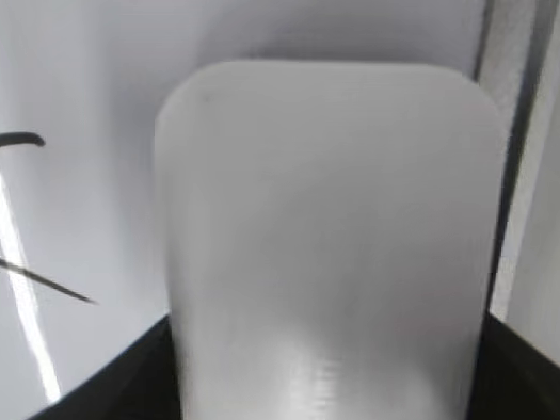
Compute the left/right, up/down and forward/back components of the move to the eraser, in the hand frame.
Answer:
0.0 centimetres to the right, then 3.5 centimetres up, then 1.8 centimetres back
